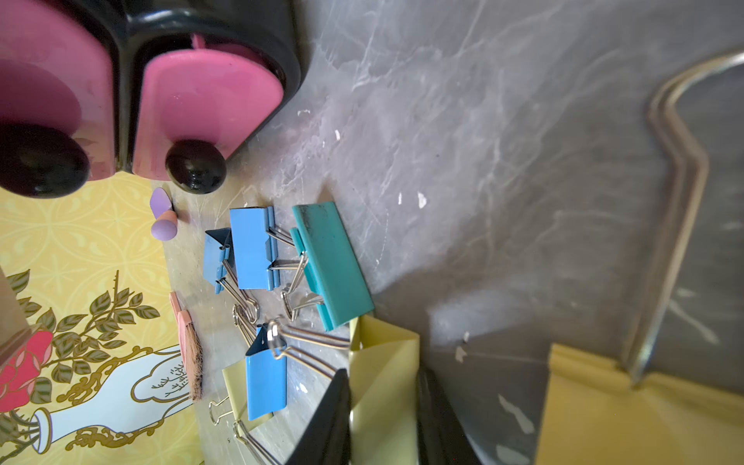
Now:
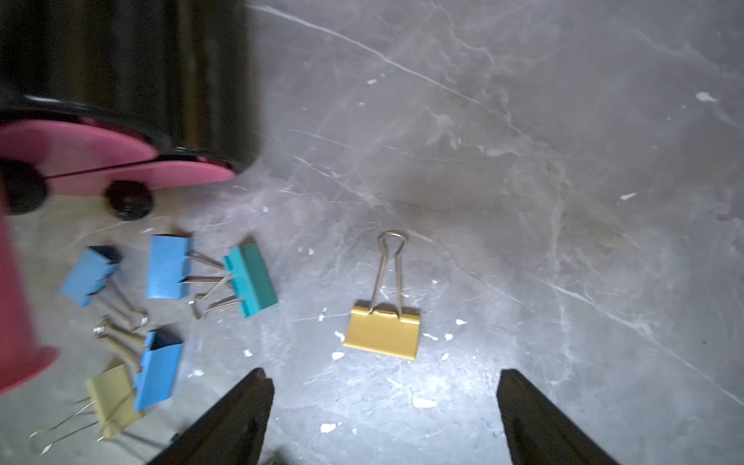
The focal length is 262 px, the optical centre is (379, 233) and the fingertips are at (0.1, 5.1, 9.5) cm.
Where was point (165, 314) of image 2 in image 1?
[269, 306]
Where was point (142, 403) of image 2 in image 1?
[254, 414]
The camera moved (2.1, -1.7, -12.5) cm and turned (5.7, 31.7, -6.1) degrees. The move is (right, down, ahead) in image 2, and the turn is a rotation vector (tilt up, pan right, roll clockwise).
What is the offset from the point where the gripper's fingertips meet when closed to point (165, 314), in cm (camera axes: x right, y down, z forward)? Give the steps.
Same point in image 1: (269, 306)
Lens distortion: small
With the camera's turn undone = (269, 306) rotated by (-5.7, -31.7, 6.1) degrees = (-20, 360)
Shift in x = -20 − 165 = -185 px
Pixels from centre = -20 − 379 = -399 px
Depth = (focal length × move right − pixels from centre × move ahead) / shift = (262 × 2.1 − (-399) × (-12.5)) / (-185) = (550.2 − 4987.5) / (-185) = -4437.3 / (-185) = 24.0 cm
Right of the camera ≈ -19.7 cm
Down from the camera ≈ 6.9 cm
Offset = (right, down, depth) − fingertips = (-19.7, 6.9, 24.0) − (0.1, 5.1, 9.5) = (-19.8, 1.8, 14.5) cm
Would the fingertips close on that exact spot? no
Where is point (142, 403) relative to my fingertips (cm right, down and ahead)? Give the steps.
Same point in image 1: (254, 414)
Lens distortion: small
With the camera's turn undone = (254, 414) rotated by (-5.7, -31.7, 6.1) degrees = (-122, 584)
Shift in x = -122 − 142 = -264 px
Pixels from centre = -122 − 379 = -501 px
Depth = (focal length × move right − pixels from centre × move ahead) / shift = (262 × 2.1 − (-501) × (-12.5)) / (-264) = (550.2 − 6262.5) / (-264) = -5712.3 / (-264) = 21.6 cm
Right of the camera ≈ -19.6 cm
Down from the camera ≈ 13.1 cm
Offset = (right, down, depth) − fingertips = (-19.6, 13.1, 21.6) − (0.1, 5.1, 9.5) = (-19.7, 8.0, 12.1) cm
Would the fingertips close on that exact spot? no
